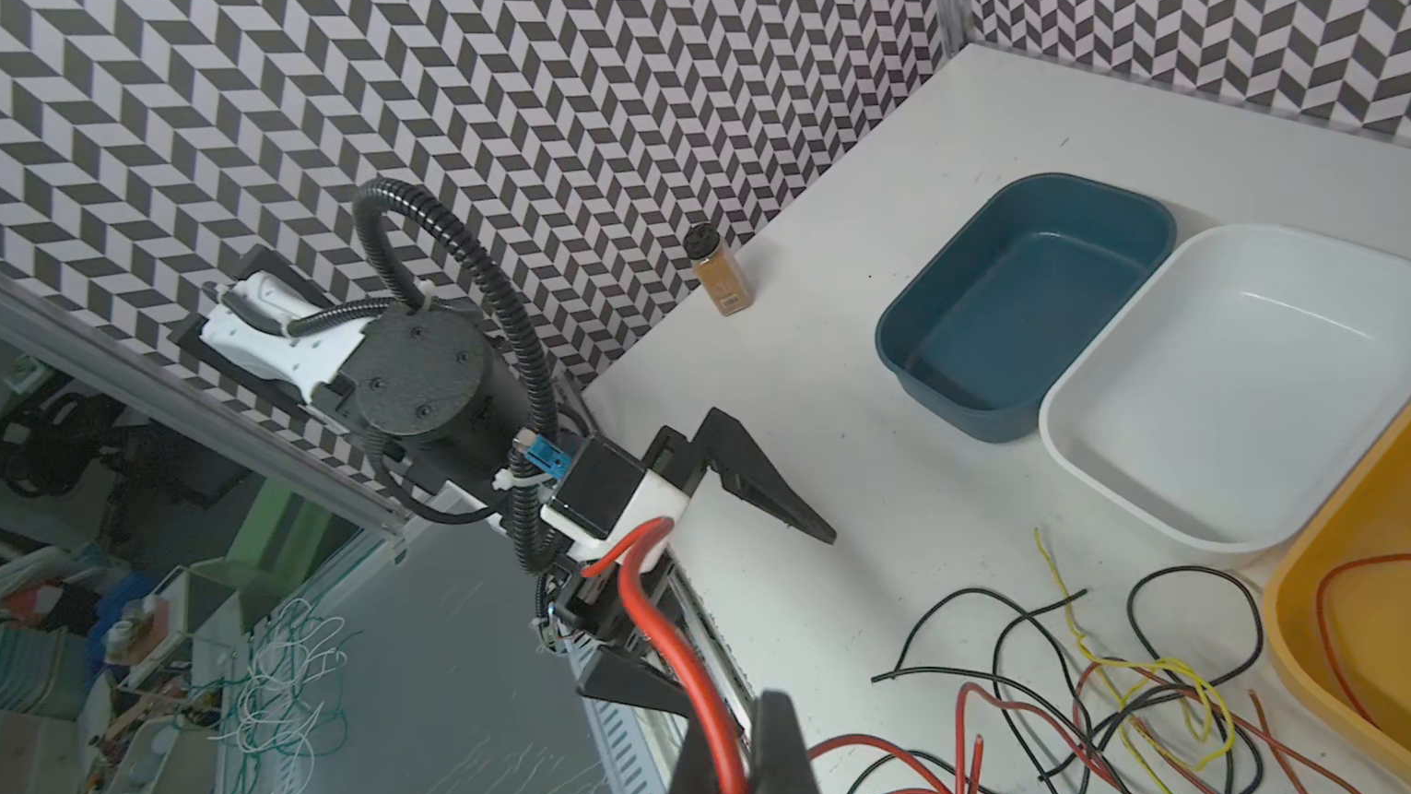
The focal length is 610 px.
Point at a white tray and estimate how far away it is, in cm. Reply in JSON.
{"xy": [1246, 376], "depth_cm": 48.5}
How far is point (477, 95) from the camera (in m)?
0.65
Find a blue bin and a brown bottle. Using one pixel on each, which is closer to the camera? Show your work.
Blue bin: at (1019, 291), depth ≈ 61.8 cm
Brown bottle: at (718, 273), depth ≈ 74.7 cm
Depths: 61.8 < 74.7
Answer: blue bin
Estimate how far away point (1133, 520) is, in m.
0.47
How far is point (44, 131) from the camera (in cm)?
50.0
